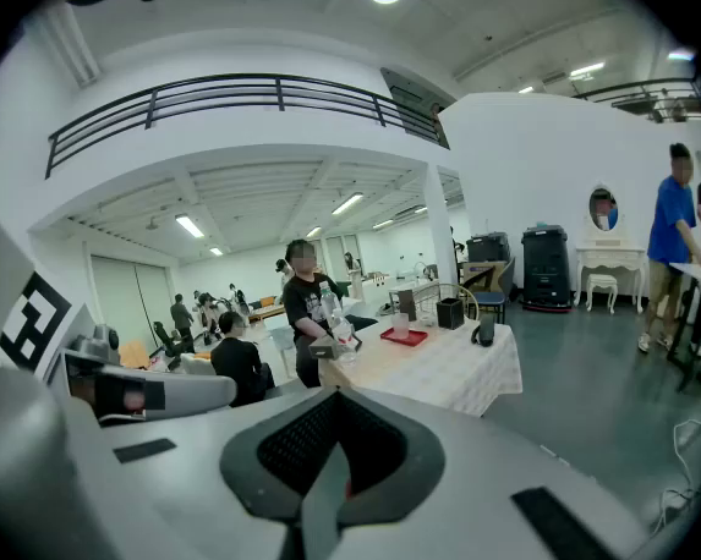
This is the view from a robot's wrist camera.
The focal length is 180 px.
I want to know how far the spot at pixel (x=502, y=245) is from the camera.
From where the picture was taken, the spot at pixel (x=502, y=245) is about 2.21 m away.

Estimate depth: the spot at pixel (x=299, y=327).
The spot at pixel (x=299, y=327) has a depth from the camera of 1.18 m.

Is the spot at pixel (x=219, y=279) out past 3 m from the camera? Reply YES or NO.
YES.

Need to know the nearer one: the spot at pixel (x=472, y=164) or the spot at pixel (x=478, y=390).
Looking at the spot at pixel (x=472, y=164) and the spot at pixel (x=478, y=390), the camera sits closer to the spot at pixel (x=478, y=390).

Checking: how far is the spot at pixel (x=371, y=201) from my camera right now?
Seen from the camera, the spot at pixel (x=371, y=201) lies at a depth of 4.35 m.

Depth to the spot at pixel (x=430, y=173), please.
The range from the camera to the spot at pixel (x=430, y=173) is 2.64 m.

